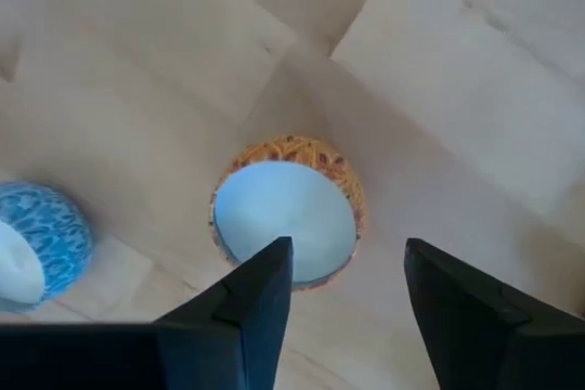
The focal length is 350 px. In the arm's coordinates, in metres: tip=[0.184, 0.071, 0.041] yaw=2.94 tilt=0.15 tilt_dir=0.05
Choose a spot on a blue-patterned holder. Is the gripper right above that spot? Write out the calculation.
Blue-patterned holder: pixel (26, 205)
Where the gripper would land: (357, 220)
Offset right in the image ~ -0.149 m
Offset up in the image ~ -0.006 m (measured in the arm's xy plane; from this camera angle, the point appears above the landing spot)
Image right, in the arm's axes = (cos(yaw), sin(yaw)) = (cos(2.94), sin(2.94)) = (-0.980, 0.200)
Image up, in the arm's axes = (-sin(yaw), cos(yaw)) = (-0.200, -0.980)
Move = offset right * image right + offset up * image up = -0.149 * (-0.980, 0.200) + (-0.006) * (-0.200, -0.980) = (0.147, -0.024) m
Goal = tip + move = (0.184, 0.071) + (0.147, -0.024) = (0.331, 0.047) m
Distance to move = sqrt(0.147**2 + (-0.024)**2) = 0.149 m
Lined up (within 0.02 m)? 0.149 >= 0.02, so no
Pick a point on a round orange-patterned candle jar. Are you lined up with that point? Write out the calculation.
Round orange-patterned candle jar: pixel (289, 191)
Where the gripper would land: (357, 220)
Offset right in the image ~ -0.026 m
Offset up in the image ~ 0.010 m
Image right, in the arm's axes = (cos(yaw), sin(yaw)) = (cos(2.94), sin(2.94)) = (-0.980, 0.200)
Image up, in the arm's axes = (-sin(yaw), cos(yaw)) = (-0.200, -0.980)
Move = offset right * image right + offset up * image up = -0.026 * (-0.980, 0.200) + 0.010 * (-0.200, -0.980) = (0.023, -0.015) m
Goal = tip + move = (0.184, 0.071) + (0.023, -0.015) = (0.207, 0.056) m
Distance to move = sqrt(0.023**2 + (-0.015)**2) = 0.027 m
Lined up (within 0.02 m)? 0.027 >= 0.02, so no
